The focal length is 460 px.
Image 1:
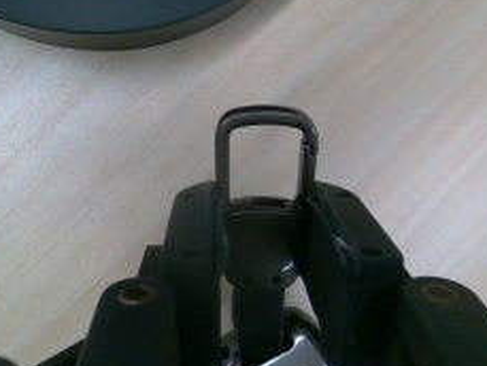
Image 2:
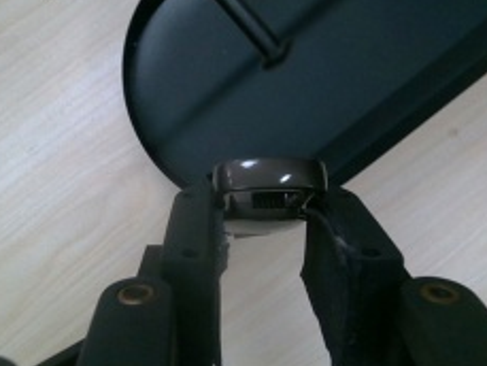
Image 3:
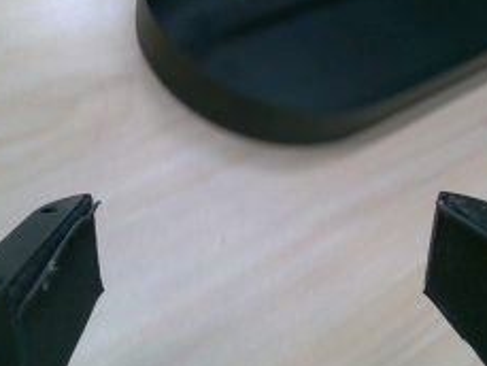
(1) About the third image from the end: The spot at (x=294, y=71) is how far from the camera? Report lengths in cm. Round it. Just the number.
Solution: 15
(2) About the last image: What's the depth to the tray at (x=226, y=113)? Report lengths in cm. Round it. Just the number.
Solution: 21
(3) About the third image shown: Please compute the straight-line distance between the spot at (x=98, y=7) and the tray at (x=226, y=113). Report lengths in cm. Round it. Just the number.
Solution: 9
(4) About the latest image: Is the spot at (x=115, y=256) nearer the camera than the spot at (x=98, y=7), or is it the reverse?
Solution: spot at (x=115, y=256)
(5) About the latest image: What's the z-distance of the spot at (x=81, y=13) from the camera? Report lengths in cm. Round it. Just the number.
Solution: 23
